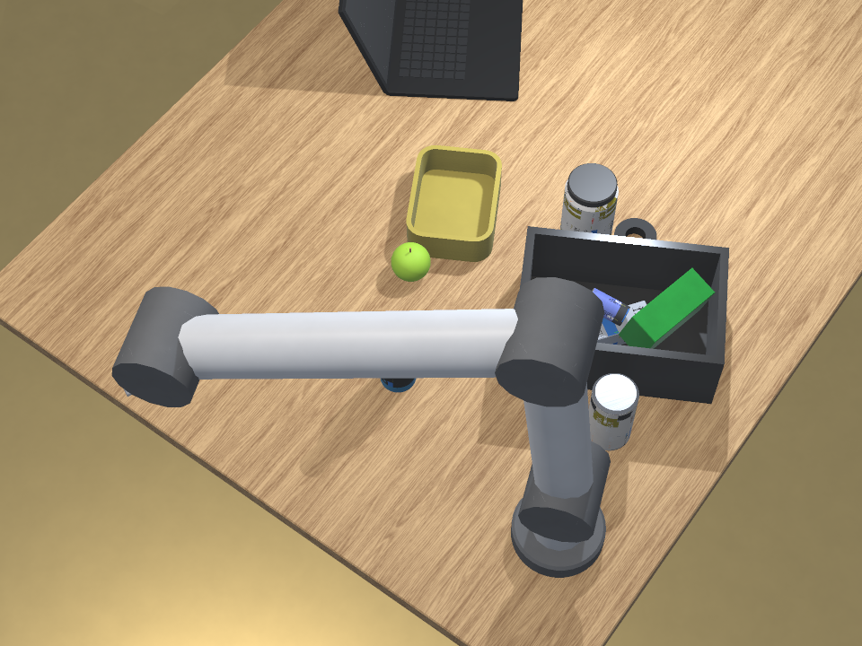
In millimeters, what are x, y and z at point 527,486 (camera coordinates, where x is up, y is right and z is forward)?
(-215, 127, 1969)

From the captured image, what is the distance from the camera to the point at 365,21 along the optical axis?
2.453 meters

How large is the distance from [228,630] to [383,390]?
2.538 ft

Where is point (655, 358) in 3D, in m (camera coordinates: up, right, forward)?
(-0.050, 0.320, 2.130)

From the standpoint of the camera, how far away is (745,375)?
224.5 centimetres

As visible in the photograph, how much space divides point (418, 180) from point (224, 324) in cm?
71.0

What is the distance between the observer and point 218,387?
2.243m

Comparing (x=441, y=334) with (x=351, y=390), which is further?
(x=351, y=390)

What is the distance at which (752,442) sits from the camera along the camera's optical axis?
2.962 m

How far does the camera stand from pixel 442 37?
8.454 feet

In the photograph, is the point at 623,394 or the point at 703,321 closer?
the point at 623,394

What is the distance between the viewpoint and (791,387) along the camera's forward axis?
9.925 feet

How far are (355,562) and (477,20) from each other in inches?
39.84

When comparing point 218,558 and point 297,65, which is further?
point 218,558

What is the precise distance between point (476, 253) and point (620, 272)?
0.736ft

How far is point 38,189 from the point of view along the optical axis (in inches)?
129.73

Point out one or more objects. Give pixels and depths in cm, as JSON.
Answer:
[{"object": "battery", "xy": [612, 308], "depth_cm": 221.8}, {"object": "bin", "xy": [454, 202], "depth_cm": 241.0}]

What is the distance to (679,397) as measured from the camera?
2.218 metres
